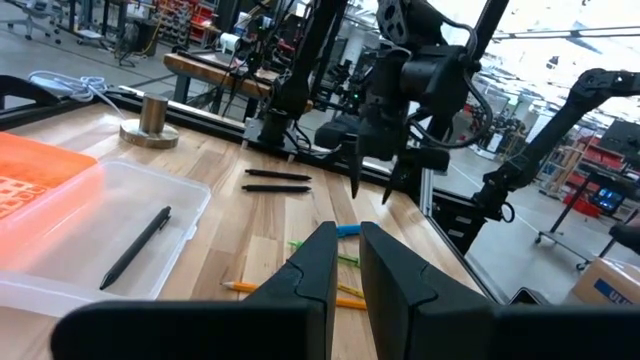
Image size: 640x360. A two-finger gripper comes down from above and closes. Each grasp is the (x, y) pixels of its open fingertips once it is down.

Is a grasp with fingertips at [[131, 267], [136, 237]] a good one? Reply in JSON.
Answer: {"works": false, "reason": "slips"}

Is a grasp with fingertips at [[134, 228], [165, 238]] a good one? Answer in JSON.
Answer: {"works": true}

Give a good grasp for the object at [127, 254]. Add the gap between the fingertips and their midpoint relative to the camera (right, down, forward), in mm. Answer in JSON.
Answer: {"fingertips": [[125, 241], [154, 249]], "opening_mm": 30, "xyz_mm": [-189, 65, 335]}

